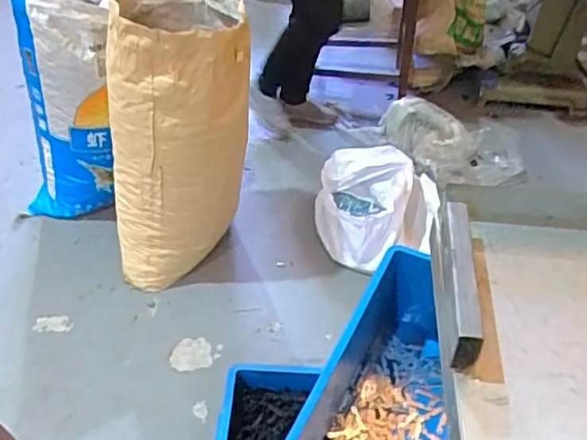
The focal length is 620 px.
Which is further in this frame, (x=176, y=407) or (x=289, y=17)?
(x=289, y=17)

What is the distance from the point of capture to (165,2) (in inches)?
64.16

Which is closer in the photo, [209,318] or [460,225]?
[460,225]

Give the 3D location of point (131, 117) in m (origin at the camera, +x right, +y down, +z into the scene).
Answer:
(-0.364, -0.232, 1.394)

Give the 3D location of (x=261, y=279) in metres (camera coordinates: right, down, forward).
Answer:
(-0.090, 0.165, 1.725)

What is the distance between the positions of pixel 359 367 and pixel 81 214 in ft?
3.307

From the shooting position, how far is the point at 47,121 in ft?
5.417

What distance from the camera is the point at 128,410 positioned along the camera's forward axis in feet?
4.518

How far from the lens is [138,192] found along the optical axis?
151.8cm

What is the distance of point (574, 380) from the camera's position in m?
0.487

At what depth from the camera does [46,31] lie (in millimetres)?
1443

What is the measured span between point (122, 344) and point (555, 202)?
1212mm

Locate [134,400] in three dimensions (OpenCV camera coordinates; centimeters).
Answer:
(-35.6, 40.6, 139.0)

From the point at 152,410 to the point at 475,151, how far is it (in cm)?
154.6

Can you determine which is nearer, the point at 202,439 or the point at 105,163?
the point at 202,439

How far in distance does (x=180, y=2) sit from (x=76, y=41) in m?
0.284

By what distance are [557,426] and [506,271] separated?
0.168 m

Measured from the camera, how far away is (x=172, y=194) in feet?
4.862

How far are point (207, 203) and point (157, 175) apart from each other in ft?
0.438

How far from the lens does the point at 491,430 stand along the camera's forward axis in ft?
1.473

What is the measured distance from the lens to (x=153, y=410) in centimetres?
137.4

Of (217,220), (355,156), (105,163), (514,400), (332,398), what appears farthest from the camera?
(355,156)

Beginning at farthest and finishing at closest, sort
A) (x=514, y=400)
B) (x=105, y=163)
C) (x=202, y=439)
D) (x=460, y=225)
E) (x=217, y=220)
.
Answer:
(x=105, y=163) > (x=217, y=220) > (x=202, y=439) > (x=460, y=225) > (x=514, y=400)
